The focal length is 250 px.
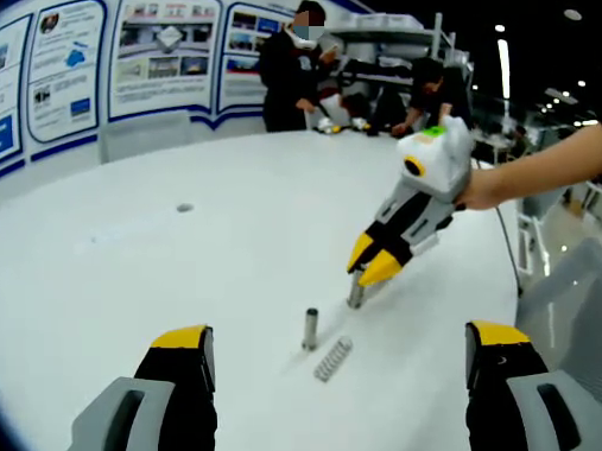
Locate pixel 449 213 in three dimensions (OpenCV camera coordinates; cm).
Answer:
(15.4, -1.2, 23.0)

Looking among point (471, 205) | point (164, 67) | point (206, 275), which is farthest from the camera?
point (164, 67)

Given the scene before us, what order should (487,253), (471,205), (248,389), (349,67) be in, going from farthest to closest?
(349,67) > (487,253) > (471,205) > (248,389)

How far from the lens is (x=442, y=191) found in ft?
0.74

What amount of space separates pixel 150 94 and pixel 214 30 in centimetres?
77.8

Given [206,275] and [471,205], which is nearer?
[471,205]

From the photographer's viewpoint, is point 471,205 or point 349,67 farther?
point 349,67

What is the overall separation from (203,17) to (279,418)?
2.45m

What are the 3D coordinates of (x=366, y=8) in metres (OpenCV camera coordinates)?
(0.817, -3.107, 2.531)

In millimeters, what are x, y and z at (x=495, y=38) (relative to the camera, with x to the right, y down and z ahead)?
(3221, -3218, 2409)

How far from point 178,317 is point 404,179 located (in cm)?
31.6

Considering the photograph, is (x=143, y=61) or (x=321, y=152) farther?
(x=143, y=61)

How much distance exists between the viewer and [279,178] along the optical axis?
2.200 feet

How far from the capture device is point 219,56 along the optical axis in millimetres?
1790

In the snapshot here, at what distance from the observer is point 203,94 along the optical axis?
1.90 m

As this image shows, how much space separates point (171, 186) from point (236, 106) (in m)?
1.95

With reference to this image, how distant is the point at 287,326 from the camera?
0.27 metres

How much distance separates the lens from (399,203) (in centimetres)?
27.6

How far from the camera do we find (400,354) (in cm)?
23.5

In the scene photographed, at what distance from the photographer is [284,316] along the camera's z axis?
0.929 ft

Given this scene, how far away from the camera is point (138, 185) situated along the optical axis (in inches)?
22.60

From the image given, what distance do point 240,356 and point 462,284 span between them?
0.33 metres

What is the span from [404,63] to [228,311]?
8.596ft
